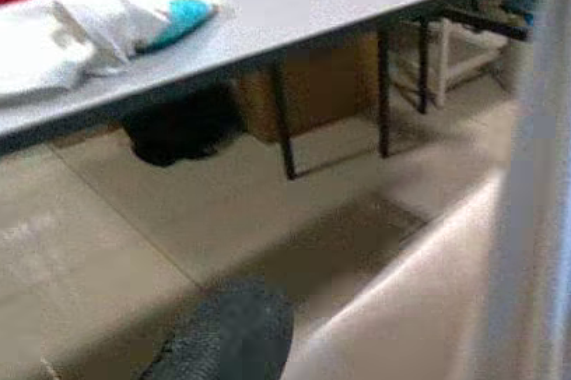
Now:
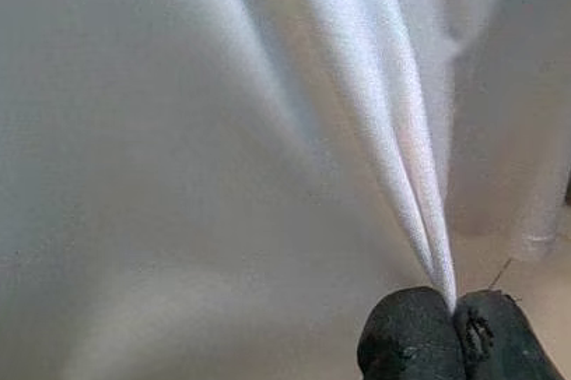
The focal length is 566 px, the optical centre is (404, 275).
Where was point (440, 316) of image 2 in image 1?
on the gripper
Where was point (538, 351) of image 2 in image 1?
on the gripper
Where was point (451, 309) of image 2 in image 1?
on the gripper
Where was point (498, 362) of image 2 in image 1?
on the gripper
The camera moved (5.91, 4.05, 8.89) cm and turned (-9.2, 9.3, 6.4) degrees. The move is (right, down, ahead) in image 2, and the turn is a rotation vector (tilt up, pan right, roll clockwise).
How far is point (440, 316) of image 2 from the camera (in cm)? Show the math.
Match in image 1: it moves with the camera, so can't triangulate
Estimated depth ≈ 8.4 cm
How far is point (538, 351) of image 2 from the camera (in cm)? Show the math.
Match in image 1: it moves with the camera, so can't triangulate
Estimated depth ≈ 7.5 cm
